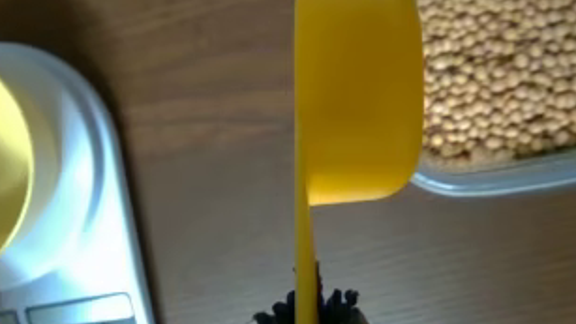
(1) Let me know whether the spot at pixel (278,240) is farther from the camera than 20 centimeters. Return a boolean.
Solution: True
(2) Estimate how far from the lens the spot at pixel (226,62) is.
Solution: 36.8 centimeters
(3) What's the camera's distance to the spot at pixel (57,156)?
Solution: 34.2 centimeters
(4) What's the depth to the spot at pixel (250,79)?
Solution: 36.5 centimeters
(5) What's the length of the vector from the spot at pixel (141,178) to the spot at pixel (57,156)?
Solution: 5.4 centimeters
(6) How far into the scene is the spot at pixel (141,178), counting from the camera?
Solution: 37.7 centimeters
